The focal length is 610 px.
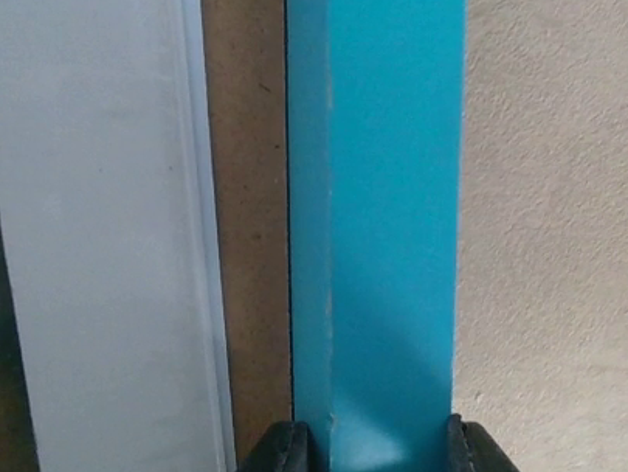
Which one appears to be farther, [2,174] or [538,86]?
[538,86]

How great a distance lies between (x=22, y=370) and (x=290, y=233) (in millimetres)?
43

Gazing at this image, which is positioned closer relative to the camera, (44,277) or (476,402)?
(44,277)

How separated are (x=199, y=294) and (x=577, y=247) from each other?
79mm

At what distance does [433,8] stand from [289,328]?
0.054m

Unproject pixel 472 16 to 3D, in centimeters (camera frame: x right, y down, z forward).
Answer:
(2.9, -4.0, 10.8)

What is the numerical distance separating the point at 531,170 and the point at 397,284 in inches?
1.99

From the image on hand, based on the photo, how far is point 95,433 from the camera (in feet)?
0.306

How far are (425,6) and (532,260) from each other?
61 mm

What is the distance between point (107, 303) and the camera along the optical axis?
92 millimetres

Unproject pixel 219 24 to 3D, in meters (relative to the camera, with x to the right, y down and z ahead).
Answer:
(-0.014, -0.031, 0.091)

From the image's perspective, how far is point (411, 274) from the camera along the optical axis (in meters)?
0.083

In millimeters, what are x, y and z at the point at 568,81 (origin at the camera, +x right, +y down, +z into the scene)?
(51, -31, 117)

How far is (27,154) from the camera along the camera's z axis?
86 millimetres

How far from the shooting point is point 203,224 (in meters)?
0.094

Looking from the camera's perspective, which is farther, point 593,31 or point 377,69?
point 593,31

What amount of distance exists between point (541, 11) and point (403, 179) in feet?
0.188

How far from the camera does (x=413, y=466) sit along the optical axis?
0.086 m

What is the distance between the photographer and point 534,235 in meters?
0.119

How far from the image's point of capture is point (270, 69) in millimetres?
94

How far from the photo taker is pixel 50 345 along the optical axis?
90 mm
